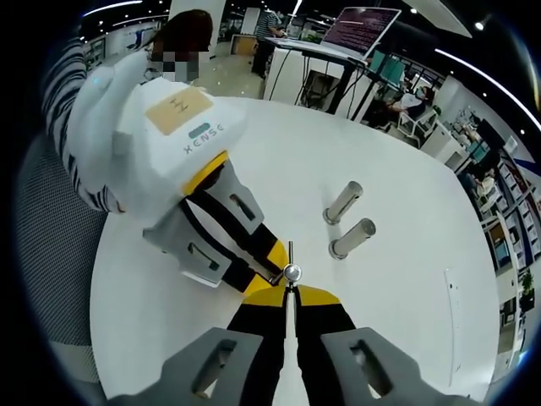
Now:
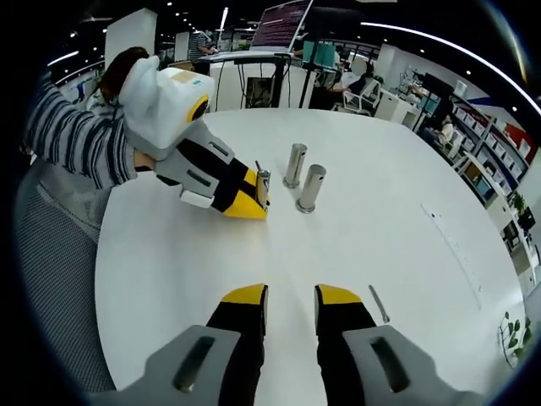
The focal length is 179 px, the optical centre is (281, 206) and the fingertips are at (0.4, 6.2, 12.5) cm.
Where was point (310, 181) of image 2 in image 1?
[354, 232]
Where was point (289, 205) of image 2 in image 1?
[323, 245]
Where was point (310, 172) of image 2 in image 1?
[359, 225]
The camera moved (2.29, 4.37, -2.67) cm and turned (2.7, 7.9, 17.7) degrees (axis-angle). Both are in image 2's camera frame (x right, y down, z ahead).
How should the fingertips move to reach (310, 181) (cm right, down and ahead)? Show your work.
In image 1: (354, 232)
Lens distortion: small
Corrected for the turn = (354, 232) rotated by (-2.7, -7.9, -17.7) degrees = (333, 220)
Disparity in y = 220 − 181 = 39 px
Pixels from centre = 220 − 206 = 14 px
Depth = (focal length × move down − pixels from centre × move ahead) / disparity = (179 × 4.37 − 14 × (-2.67)) / 39 = (782.23 − (-37.38)) / 39 = 819.61 / 39 = 21.0 cm
Right of the camera = (x − centre x) × depth / focal length = (310 − 281) × 21.0 / 179 = 3.4 cm
Down from the camera = (y − centre y) × depth / focal length = (181 − 206) × 21.0 / 179 = -2.9 cm
From the fingertips = (right, down, depth) − fingertips = (3.4, -2.9, 21.0) − (0.4, 6.2, 12.5) = (3.0, -9.1, 8.5) cm
Between the fingers? no
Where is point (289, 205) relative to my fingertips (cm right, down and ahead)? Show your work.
In image 1: (323, 245)
Lens distortion: small
Corrected for the turn = (323, 245) rotated by (-2.7, -7.9, -17.7) degrees = (309, 242)
Disparity in y = 242 − 205 = 37 px
Pixels from centre = 242 − 206 = 36 px
Depth = (focal length × move down − pixels from centre × move ahead) / disparity = (179 × 4.37 − 36 × (-2.67)) / 37 = (782.23 − (-96.12)) / 37 = 878.35 / 37 = 23.7 cm
Right of the camera = (x − centre x) × depth / focal length = (289 − 281) × 23.7 / 179 = 1.1 cm
Down from the camera = (y − centre y) × depth / focal length = (205 − 206) × 23.7 / 179 = -0.1 cm
From the fingertips = (right, down, depth) − fingertips = (1.1, -0.1, 23.7) − (0.4, 6.2, 12.5) = (0.7, -6.3, 11.2) cm
Between the fingers? no
